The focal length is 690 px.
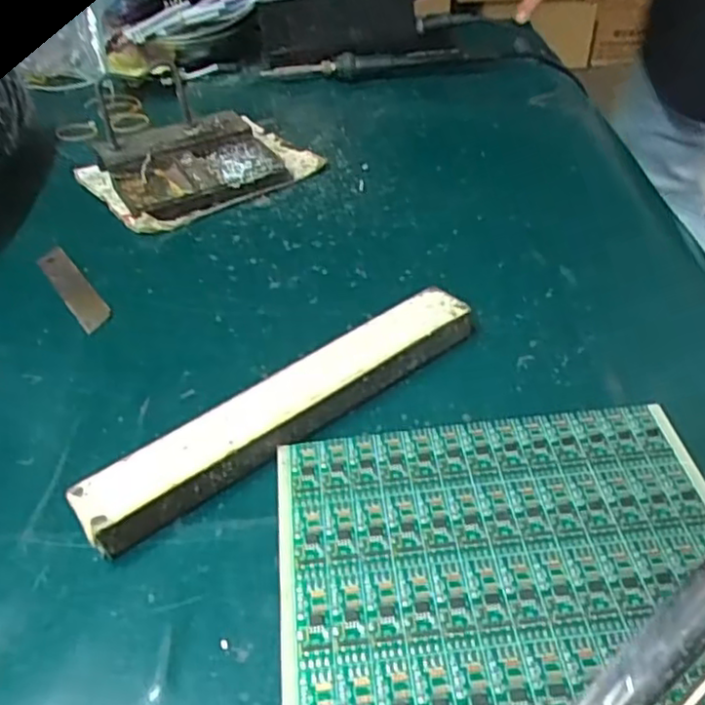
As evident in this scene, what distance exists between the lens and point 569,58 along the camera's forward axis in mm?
2572

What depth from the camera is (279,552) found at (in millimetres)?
258

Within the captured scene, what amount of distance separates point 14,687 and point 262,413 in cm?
13.0

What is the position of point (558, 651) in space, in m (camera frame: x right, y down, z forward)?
(0.066, 0.096, 0.221)

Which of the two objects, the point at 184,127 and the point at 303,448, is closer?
the point at 303,448

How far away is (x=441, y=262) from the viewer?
410 millimetres

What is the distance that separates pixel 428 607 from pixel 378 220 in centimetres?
27.4

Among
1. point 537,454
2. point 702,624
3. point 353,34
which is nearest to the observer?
point 702,624

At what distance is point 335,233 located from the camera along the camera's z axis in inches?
17.42

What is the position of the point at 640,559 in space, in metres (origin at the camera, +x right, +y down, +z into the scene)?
(0.103, 0.074, 0.245)

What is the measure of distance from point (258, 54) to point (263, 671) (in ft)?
1.925

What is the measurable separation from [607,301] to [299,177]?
0.240 meters

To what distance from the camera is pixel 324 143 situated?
0.543 metres

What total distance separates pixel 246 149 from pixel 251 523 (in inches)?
12.92

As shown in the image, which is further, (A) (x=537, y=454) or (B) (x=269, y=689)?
(A) (x=537, y=454)

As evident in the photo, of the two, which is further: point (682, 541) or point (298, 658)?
point (682, 541)

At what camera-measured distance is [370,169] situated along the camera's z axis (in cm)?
50.9

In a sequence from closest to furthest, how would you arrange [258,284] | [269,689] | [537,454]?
[269,689], [537,454], [258,284]

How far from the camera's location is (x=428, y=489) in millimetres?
275

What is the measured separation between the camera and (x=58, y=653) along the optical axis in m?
0.236

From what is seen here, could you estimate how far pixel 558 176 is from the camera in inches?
18.80

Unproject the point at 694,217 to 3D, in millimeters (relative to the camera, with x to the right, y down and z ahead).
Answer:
(474, -186, 958)

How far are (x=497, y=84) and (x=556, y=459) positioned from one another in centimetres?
42.1
